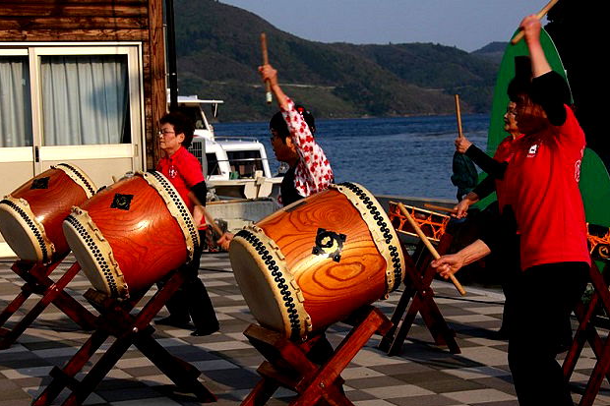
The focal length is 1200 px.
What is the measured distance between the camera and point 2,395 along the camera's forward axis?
21.0 feet

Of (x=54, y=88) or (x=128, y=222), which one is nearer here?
(x=128, y=222)

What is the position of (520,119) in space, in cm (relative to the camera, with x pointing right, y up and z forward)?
(87, 34, 484)

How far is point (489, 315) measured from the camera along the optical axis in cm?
883

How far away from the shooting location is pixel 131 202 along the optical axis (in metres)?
6.00

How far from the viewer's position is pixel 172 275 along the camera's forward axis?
6207mm

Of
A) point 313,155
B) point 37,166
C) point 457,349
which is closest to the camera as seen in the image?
point 313,155

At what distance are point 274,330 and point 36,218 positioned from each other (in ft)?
11.3

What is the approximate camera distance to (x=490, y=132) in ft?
30.5

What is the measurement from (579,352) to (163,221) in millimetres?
2243

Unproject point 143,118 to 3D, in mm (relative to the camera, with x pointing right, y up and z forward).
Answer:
(-1875, 980, 13913)

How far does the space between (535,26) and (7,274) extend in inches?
321

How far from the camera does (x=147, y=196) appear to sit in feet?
19.8

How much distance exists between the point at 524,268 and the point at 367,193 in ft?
2.23

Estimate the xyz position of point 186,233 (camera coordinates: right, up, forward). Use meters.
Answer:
(-0.60, -0.15, 6.05)

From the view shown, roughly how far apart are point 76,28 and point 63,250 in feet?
20.3

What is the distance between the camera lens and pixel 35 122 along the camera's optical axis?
13631 millimetres

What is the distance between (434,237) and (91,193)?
2.26 meters

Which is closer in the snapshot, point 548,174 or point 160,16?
point 548,174

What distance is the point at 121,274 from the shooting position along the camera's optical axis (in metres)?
5.90

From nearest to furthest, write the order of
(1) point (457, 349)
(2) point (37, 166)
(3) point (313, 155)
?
(3) point (313, 155)
(1) point (457, 349)
(2) point (37, 166)

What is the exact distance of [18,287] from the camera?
10.8m
